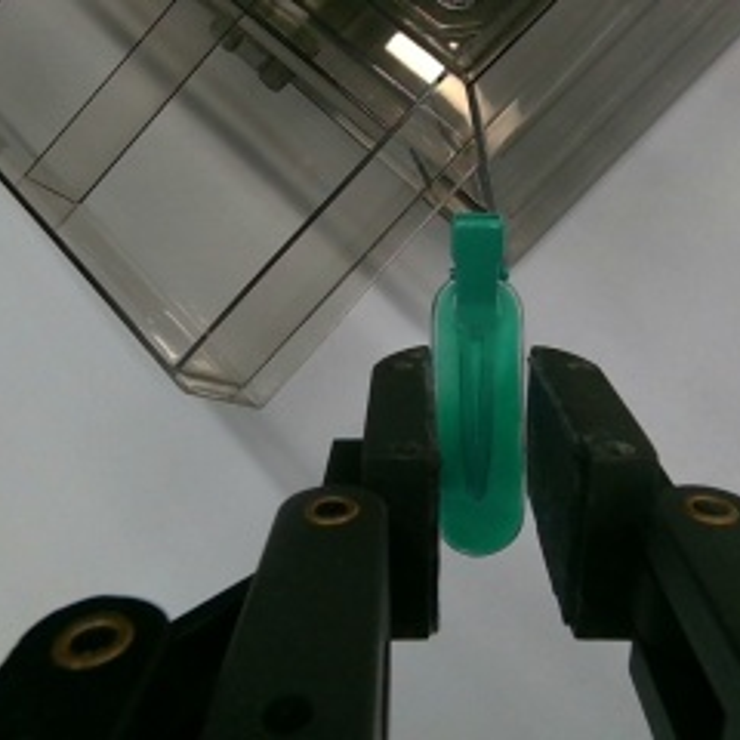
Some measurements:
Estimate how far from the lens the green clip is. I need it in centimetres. around 9cm
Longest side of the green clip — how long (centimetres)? around 5cm
